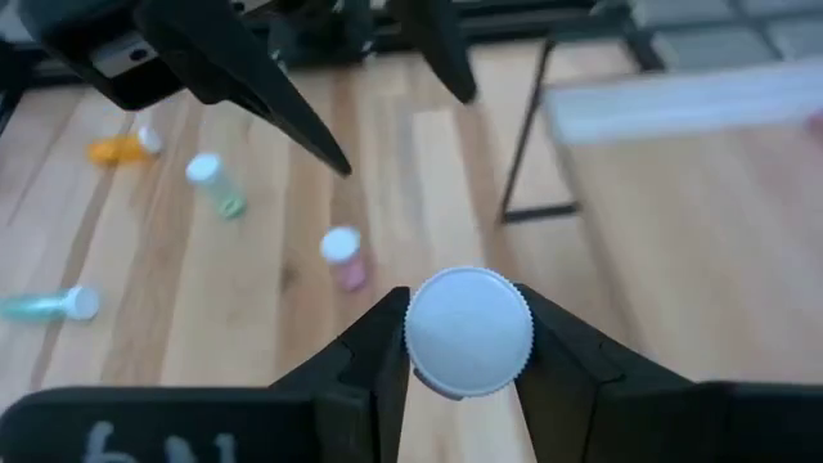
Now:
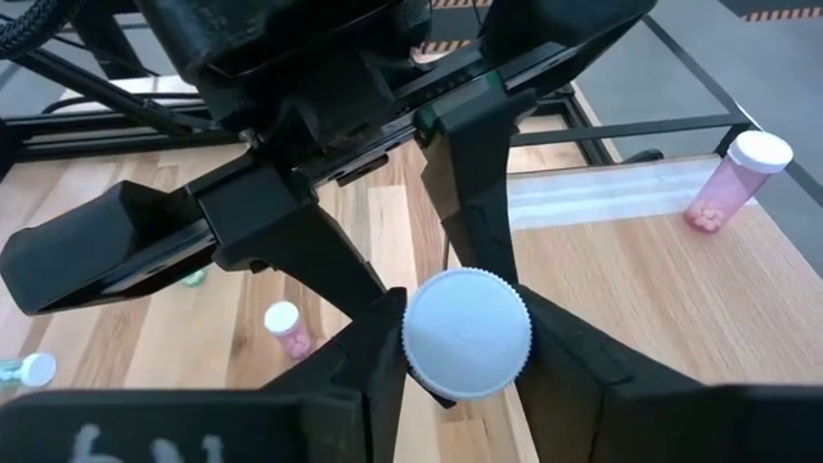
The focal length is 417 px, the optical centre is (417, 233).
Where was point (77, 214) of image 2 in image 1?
moved
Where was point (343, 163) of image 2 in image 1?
moved
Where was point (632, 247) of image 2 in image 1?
[751, 156]
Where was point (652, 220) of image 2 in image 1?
[772, 127]
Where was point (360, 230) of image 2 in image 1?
[406, 160]
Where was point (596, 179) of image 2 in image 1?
[700, 84]
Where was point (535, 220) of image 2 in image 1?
[637, 128]
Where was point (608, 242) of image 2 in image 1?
[724, 151]
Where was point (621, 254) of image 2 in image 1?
[740, 163]
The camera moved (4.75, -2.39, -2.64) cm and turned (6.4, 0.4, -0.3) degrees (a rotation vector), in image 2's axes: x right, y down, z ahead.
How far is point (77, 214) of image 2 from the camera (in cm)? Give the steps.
Same point in image 1: it moved, so can't triangulate
Depth by eye ~ 9.8 cm
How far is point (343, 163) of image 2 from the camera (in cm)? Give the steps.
Same point in image 1: it moved, so can't triangulate
Depth by eye ~ 12.6 cm
